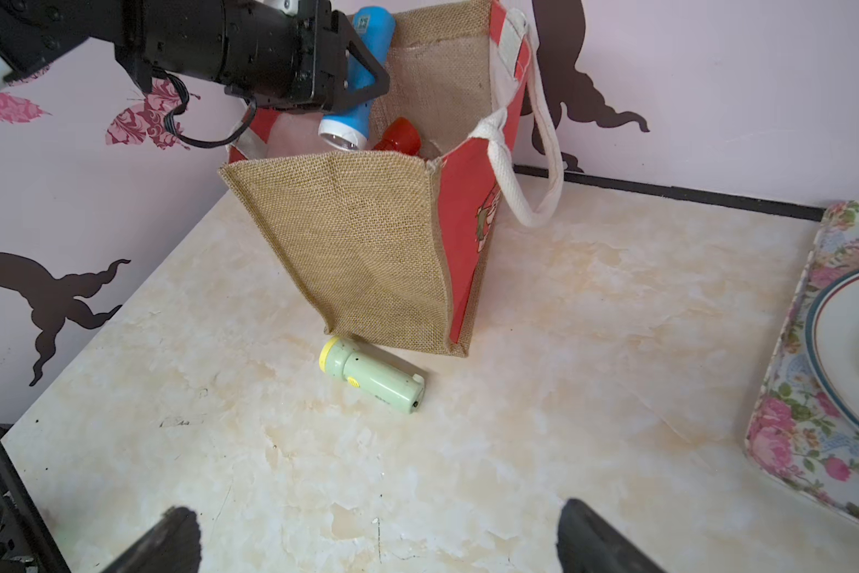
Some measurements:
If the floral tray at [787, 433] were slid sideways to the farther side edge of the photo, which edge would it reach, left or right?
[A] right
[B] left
[B]
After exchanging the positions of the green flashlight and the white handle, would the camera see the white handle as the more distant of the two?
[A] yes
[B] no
[A]
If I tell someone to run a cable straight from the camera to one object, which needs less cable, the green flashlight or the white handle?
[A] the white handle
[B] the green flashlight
[A]
